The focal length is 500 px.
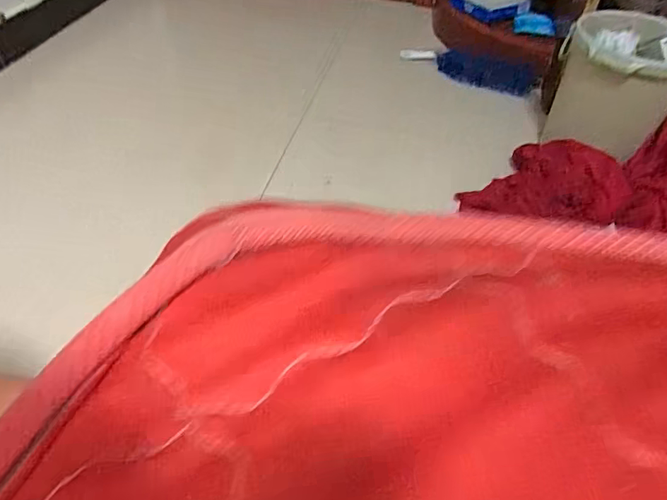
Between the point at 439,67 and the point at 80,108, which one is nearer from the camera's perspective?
the point at 439,67

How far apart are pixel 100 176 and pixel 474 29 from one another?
1120 millimetres

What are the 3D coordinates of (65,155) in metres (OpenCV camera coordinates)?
(-0.778, -0.274, 1.439)

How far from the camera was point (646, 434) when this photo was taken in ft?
0.497

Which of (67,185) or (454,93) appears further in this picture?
(67,185)

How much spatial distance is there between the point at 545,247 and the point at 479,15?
1252mm

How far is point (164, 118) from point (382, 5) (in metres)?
0.758

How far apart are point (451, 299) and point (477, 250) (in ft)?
0.100

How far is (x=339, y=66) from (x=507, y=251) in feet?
4.237

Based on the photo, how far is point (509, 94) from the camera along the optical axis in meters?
1.199

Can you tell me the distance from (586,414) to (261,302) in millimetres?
116

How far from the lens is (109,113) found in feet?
4.673

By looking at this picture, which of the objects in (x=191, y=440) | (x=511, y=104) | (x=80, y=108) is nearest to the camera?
(x=191, y=440)

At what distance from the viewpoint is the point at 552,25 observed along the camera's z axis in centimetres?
120.1

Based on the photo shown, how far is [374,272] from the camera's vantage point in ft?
0.648

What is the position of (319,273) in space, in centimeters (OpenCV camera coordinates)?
(-0.6, 1.0, 19.9)

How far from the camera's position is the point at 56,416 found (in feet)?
0.505

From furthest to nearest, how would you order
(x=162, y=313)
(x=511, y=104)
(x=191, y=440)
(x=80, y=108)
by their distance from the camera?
(x=80, y=108)
(x=511, y=104)
(x=162, y=313)
(x=191, y=440)

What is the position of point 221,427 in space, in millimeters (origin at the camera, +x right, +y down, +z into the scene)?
(-35, 55, 155)

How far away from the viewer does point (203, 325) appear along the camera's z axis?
0.595 feet

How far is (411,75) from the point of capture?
1.305m

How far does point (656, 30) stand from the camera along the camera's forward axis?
0.916 m

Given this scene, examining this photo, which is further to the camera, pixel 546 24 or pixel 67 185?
pixel 67 185
